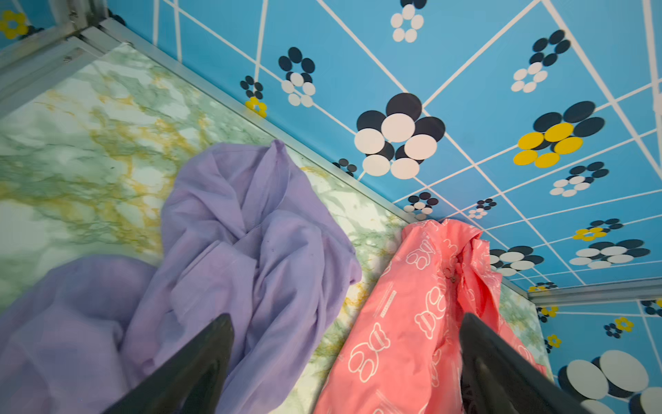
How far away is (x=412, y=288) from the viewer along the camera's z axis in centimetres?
36.8

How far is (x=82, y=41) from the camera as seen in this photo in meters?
0.291

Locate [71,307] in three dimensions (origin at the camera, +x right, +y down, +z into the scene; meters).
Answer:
(-0.223, 0.088, 0.189)

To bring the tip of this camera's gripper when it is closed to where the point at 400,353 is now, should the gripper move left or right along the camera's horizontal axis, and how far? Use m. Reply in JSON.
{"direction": "right", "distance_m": 0.079}

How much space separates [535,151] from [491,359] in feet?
1.379

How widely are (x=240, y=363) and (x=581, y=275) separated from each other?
2.792 feet

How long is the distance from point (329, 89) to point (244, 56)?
0.431 ft

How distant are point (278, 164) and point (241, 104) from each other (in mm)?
134

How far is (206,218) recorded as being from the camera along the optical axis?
10.16 inches

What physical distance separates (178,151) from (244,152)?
8.0cm

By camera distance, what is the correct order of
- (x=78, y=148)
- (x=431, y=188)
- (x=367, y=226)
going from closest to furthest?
(x=78, y=148)
(x=367, y=226)
(x=431, y=188)

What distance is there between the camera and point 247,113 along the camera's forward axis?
0.391 meters

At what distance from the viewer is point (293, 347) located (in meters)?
0.252

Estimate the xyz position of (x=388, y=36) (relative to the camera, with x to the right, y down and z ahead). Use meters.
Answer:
(0.055, -0.185, 0.294)

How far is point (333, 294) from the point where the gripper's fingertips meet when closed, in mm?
232

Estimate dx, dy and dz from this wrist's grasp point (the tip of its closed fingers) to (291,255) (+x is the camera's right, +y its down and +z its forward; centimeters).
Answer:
(-6.1, 1.7, 17.2)

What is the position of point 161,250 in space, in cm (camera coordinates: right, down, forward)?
(-20.1, 5.9, 25.2)

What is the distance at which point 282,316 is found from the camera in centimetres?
23.8

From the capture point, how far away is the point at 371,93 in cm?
35.4

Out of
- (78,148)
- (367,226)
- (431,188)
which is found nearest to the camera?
(78,148)

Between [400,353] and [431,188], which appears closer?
[400,353]

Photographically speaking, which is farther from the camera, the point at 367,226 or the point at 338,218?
the point at 367,226

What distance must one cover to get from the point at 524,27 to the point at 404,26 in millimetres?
136

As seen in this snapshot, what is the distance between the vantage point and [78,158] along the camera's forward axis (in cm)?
23.7

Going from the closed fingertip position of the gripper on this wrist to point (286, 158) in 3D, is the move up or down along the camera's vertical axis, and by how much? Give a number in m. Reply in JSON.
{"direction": "up", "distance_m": 0.101}

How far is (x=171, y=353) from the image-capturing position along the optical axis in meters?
0.191

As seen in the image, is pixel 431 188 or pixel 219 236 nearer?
pixel 219 236
